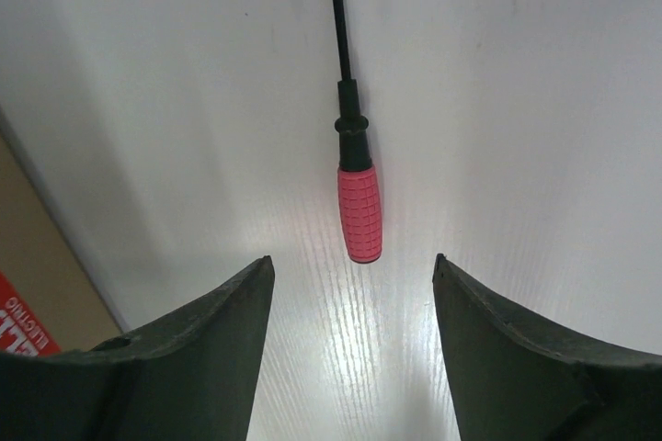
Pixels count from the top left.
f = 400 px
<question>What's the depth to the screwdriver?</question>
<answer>About 0.199m</answer>
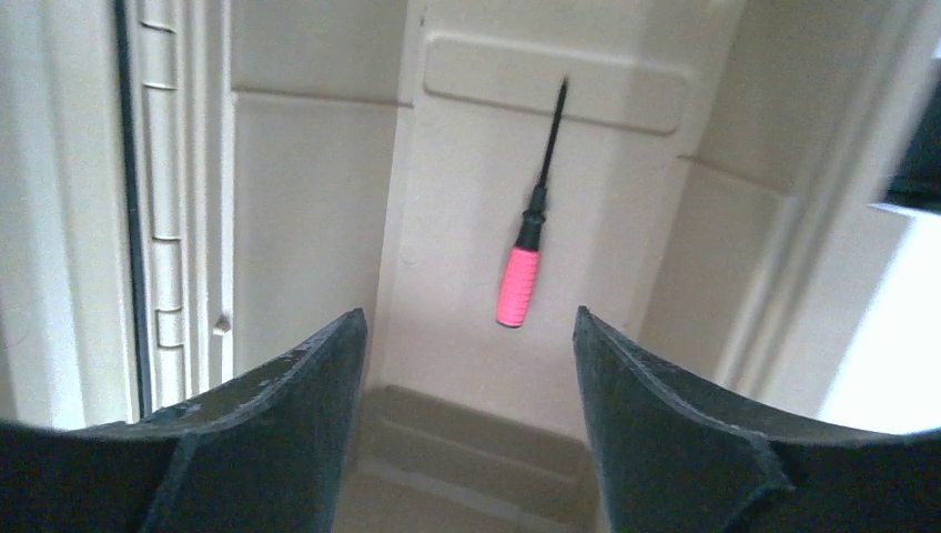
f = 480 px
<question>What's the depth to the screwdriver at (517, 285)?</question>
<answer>About 0.320m</answer>
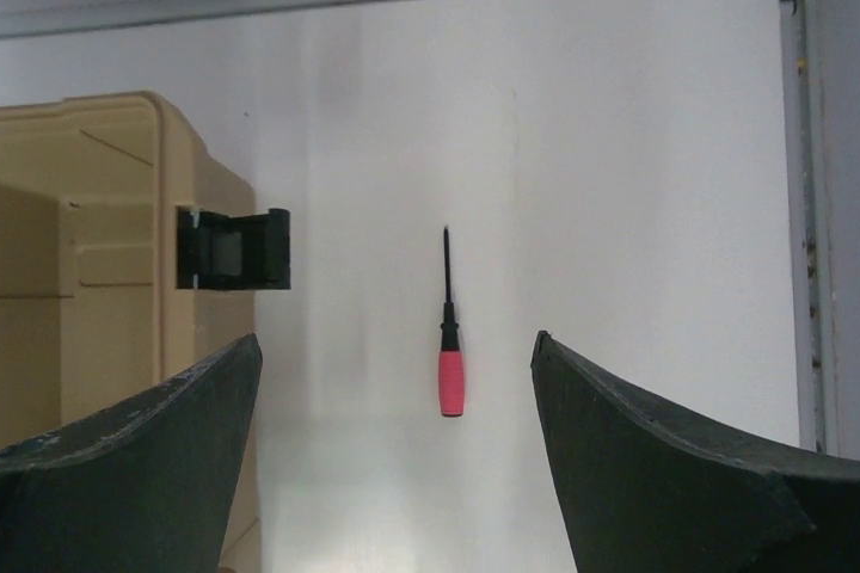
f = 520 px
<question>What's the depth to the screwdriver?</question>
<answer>About 0.437m</answer>
